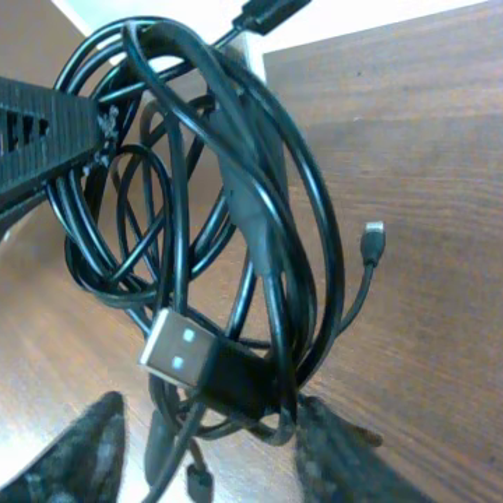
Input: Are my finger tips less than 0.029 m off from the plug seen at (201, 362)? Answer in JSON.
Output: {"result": true}
